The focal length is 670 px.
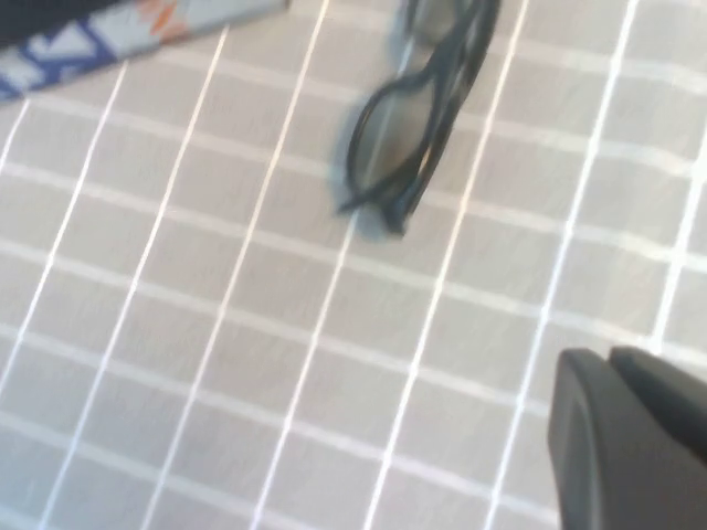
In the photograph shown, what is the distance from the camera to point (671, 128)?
31.1 cm

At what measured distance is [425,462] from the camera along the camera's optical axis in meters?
0.30

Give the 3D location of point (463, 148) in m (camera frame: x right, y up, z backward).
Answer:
(0.055, 0.064, -0.327)

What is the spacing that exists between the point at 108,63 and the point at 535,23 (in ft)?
0.72

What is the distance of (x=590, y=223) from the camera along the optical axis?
0.31m

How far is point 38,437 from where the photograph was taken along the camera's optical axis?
33.6cm

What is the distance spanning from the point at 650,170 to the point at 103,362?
10.94 inches

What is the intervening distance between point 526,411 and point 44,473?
0.767 feet

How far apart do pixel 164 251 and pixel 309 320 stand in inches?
3.37

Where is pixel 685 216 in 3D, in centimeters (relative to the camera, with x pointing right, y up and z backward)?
(15.0, 2.8, -30.3)

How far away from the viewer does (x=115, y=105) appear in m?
0.36

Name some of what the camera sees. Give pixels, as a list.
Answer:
- glasses (414, 117)

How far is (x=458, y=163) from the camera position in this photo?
32.6cm

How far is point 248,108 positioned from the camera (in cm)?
35.2

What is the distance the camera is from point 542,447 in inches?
11.53
